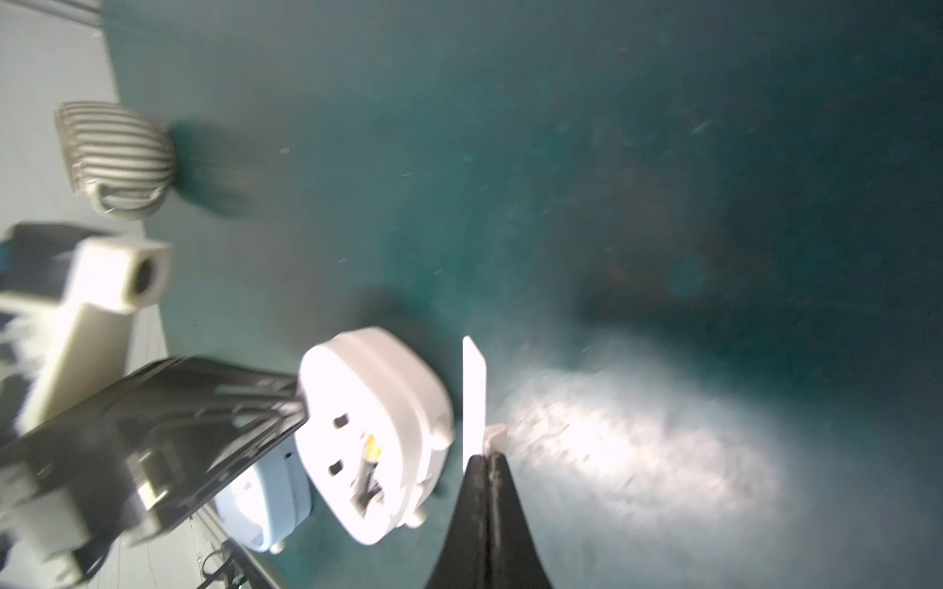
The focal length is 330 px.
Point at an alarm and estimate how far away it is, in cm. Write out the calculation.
Pixel: (373, 427)
Opposite edges: (331, 339), (420, 523)
Span in the image = √((420 − 331)² + (523 − 339)²) = 204 px
Physical span ≈ 10.9 cm
Distance = focal length × physical span ÷ span in the image = 330 × 10.9 ÷ 204 = 17.6 cm
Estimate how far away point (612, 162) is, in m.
0.122
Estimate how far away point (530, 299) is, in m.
0.146
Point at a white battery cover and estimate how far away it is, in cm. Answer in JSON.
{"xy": [473, 398], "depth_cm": 11.3}
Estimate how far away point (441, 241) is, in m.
0.172
